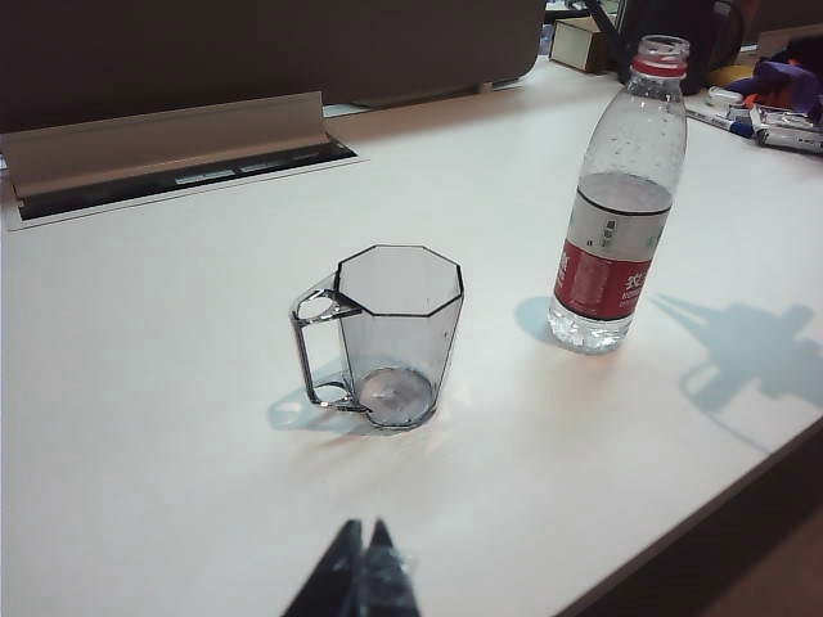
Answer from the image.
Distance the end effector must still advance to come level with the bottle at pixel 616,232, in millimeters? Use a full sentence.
Along where the gripper points, the separation between its tips and the bottle at pixel 616,232 is 312 mm.

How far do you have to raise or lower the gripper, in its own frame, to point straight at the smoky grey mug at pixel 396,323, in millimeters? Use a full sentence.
The up/down offset of the smoky grey mug at pixel 396,323 from the tool axis, in the gripper's frame, is 88 mm down.

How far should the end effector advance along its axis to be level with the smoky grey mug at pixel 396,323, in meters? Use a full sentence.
Projected onto the approach axis, the distance from the fingertips to the smoky grey mug at pixel 396,323 comes to 0.222 m.

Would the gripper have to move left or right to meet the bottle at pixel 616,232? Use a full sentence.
The lateral correction needed for the bottle at pixel 616,232 is to the right.

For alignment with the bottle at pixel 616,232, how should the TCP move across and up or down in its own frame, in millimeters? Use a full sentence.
The alignment correction needed for the bottle at pixel 616,232 in the tool frame is 139 mm right and 67 mm down.

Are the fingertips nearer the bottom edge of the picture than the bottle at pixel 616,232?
Yes.

